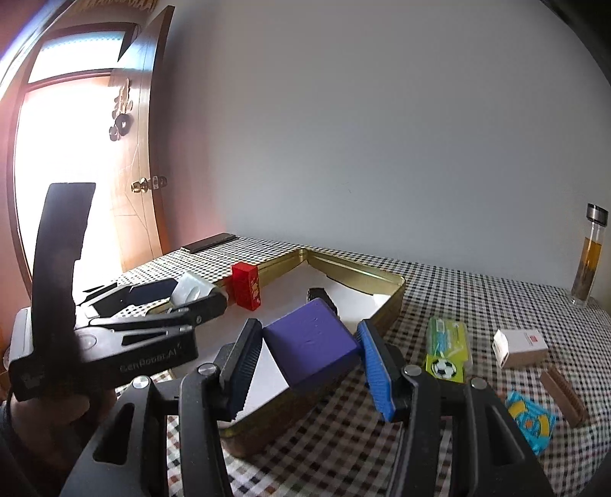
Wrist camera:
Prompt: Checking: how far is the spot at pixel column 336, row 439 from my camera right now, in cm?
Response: about 14.6 cm

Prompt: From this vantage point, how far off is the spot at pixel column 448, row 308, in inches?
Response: about 12.0 in

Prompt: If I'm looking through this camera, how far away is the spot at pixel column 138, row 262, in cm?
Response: about 101.1 cm

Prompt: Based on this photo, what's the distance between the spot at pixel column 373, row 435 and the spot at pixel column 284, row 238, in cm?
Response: about 54.9 cm

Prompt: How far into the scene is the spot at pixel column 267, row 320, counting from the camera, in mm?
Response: about 291 mm

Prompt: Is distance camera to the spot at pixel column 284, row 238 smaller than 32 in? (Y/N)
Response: Y

